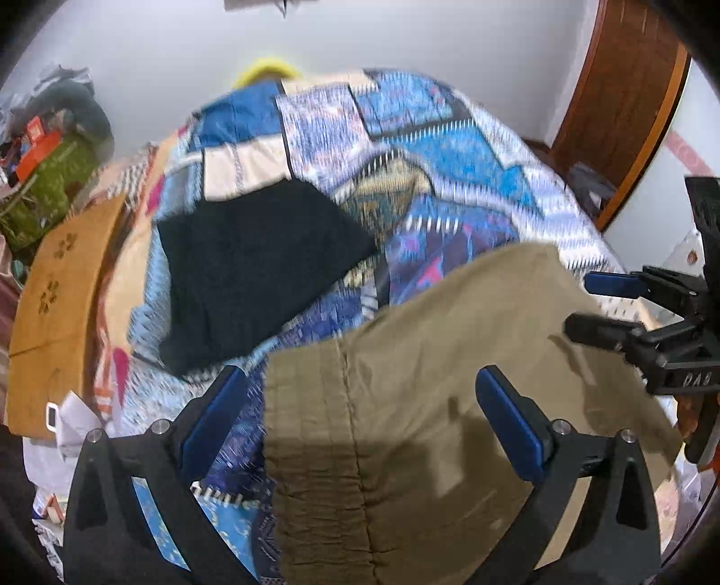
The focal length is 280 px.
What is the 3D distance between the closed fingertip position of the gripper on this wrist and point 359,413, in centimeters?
3.2

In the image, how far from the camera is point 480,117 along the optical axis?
466 millimetres

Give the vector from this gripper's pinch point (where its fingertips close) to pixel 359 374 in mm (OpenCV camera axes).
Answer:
(-1, 14, 26)

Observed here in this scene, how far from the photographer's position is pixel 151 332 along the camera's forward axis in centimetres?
23.3

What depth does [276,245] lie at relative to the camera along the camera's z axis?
328 millimetres

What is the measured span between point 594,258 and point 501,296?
0.328 metres

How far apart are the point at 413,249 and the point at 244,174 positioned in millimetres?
353

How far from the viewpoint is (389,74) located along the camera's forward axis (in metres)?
0.512

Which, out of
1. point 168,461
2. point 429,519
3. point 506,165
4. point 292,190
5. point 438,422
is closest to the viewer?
point 168,461

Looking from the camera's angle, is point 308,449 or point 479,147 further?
point 479,147

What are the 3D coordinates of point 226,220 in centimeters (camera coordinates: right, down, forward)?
(-19.1, -9.9, 35.1)

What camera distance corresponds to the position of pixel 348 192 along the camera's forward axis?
38.1 cm

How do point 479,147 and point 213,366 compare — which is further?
point 479,147

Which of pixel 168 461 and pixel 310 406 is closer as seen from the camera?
pixel 168 461

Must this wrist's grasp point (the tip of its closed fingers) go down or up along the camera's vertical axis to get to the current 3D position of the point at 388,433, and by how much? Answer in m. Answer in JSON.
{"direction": "down", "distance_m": 0.040}

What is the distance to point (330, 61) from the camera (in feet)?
3.214

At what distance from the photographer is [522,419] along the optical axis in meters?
0.067

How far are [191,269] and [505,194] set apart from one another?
0.446m

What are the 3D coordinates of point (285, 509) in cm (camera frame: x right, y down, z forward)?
(-3.8, 11.0, 10.2)

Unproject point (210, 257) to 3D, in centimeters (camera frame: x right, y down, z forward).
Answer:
(-19.3, -4.2, 31.5)

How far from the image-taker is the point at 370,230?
31.9cm

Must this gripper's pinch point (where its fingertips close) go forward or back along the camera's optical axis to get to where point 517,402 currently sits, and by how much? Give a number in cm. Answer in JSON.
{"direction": "back", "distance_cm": 5.5}

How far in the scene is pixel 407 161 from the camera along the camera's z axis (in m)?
0.337

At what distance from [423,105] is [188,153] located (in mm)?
489

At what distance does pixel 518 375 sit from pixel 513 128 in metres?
2.196

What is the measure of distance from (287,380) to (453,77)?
174.2 cm

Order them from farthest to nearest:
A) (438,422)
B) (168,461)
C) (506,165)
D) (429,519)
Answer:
1. (506,165)
2. (438,422)
3. (429,519)
4. (168,461)
